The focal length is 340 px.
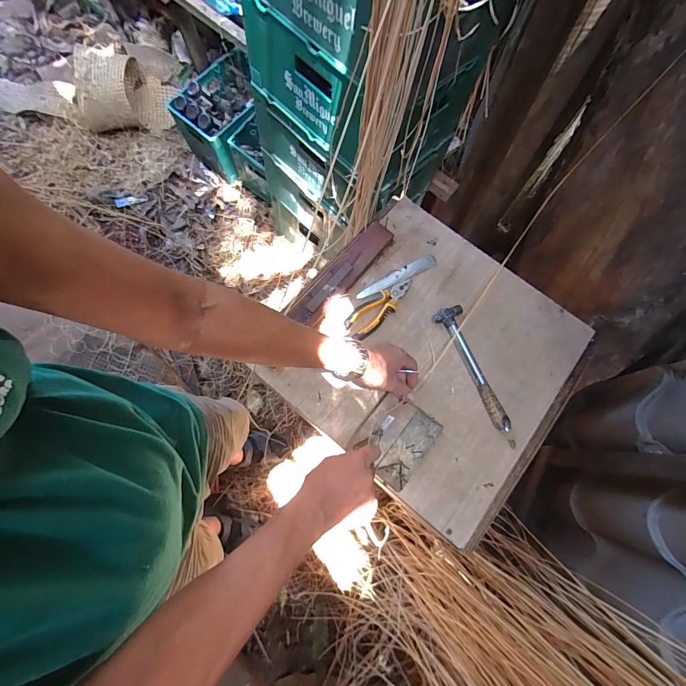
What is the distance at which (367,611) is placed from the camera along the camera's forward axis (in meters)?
1.044

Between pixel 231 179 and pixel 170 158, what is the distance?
318 mm

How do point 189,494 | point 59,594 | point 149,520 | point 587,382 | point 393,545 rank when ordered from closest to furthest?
point 59,594, point 149,520, point 189,494, point 587,382, point 393,545

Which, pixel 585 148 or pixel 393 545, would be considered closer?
pixel 585 148

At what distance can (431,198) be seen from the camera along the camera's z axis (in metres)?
1.172

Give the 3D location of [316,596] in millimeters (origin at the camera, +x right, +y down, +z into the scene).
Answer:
(-86, 814, 1094)

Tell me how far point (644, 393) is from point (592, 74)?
66.4 centimetres

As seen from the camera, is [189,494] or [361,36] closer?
[189,494]

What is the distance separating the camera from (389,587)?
3.383ft

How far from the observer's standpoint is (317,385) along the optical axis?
23.30 inches

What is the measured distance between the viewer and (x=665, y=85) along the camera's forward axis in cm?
53.1

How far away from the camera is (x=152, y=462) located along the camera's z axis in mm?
347

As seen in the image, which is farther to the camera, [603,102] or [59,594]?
[603,102]

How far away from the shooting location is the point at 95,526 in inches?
10.18

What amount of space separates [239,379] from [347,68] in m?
1.015

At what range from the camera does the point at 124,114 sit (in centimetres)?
153.5

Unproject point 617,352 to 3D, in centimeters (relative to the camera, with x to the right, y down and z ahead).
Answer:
(57.5, 2.0, 71.3)

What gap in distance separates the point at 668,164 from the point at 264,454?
47.91 inches

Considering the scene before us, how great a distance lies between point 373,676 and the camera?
993 millimetres

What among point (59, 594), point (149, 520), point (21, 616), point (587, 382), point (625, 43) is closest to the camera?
point (21, 616)

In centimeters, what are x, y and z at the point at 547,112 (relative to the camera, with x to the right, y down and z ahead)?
(42.9, -48.5, 71.5)

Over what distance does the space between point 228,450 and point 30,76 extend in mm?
2288

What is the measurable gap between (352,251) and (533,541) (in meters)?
0.764
